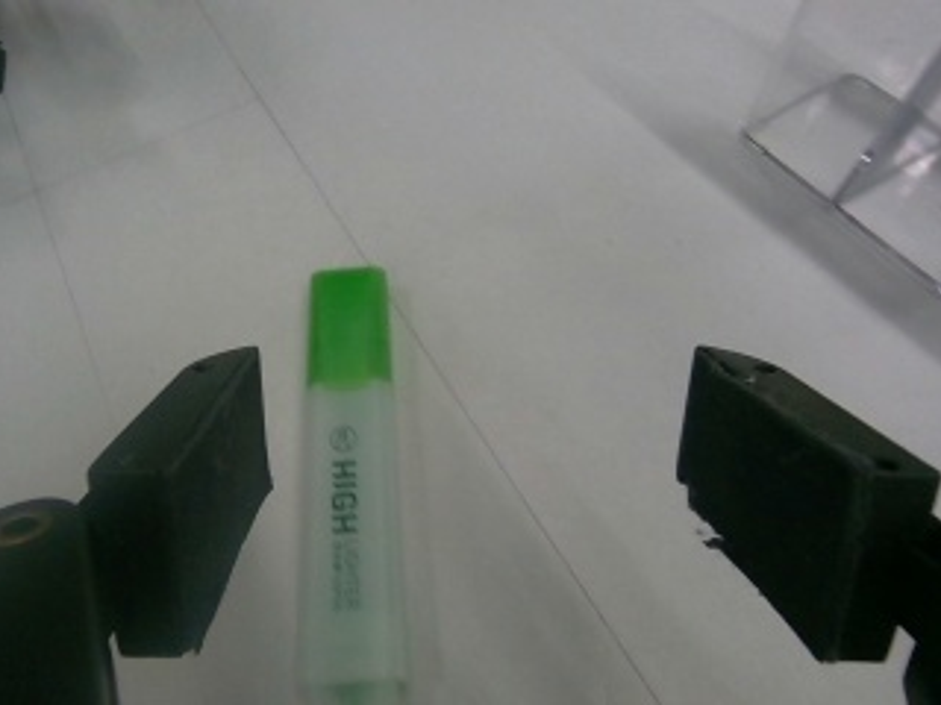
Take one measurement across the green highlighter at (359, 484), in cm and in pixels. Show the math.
Physical size ≈ 2.3 cm
Edge pixels: (304, 484), (395, 484)
Apparent size = 395 − 304 = 91 px
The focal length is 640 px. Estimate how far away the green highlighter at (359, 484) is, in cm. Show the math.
Distance = focal length × physical size ÷ apparent size = 640 × 2.3 ÷ 91 = 16.2 cm
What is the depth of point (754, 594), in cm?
15.4
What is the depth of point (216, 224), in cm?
22.4
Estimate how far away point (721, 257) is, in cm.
20.2
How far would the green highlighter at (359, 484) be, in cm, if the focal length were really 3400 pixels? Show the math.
Distance = focal length × physical size ÷ apparent size = 3400 × 2.3 ÷ 91 = 85.9 cm
